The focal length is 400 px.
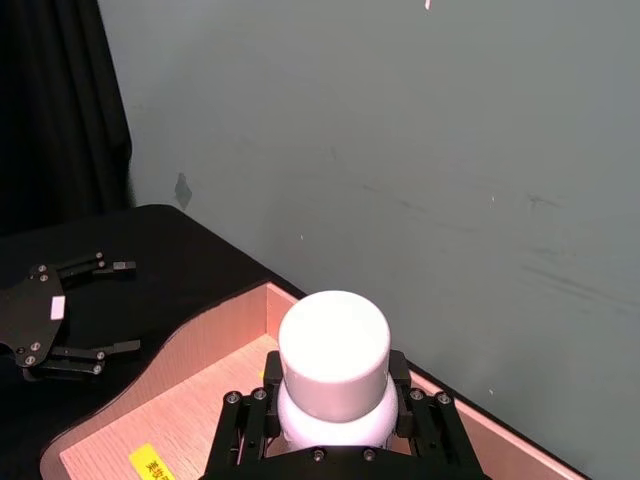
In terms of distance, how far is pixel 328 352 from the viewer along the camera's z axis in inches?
4.65

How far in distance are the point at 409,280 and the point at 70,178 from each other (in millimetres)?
789

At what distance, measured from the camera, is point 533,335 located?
0.353 meters

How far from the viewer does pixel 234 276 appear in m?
0.598

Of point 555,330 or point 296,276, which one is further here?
point 296,276

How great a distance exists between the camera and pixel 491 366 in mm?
393

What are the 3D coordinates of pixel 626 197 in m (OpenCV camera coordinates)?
(0.218, -0.030, 0.276)

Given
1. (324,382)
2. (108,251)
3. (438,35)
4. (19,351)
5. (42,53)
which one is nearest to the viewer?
(324,382)

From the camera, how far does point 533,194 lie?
0.319 m

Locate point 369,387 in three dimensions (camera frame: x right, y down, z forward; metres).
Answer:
(0.015, 0.044, 0.116)

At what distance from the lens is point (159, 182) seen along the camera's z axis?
2.735 ft

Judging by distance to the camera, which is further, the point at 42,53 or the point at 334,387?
the point at 42,53

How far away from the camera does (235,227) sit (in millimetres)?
667

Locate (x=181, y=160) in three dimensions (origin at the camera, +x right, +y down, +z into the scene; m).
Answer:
(-0.255, -0.149, 0.735)

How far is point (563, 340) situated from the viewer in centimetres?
33.6

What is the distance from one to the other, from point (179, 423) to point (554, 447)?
0.342 m

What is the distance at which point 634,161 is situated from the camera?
0.267m

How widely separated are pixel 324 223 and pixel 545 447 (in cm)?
33.3

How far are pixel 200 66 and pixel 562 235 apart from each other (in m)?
0.542

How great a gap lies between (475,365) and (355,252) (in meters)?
0.181

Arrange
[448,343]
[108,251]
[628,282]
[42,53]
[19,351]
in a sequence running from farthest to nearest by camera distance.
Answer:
[42,53]
[108,251]
[448,343]
[628,282]
[19,351]

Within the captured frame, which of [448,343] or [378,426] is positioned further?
[448,343]

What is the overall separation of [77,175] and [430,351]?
814 millimetres
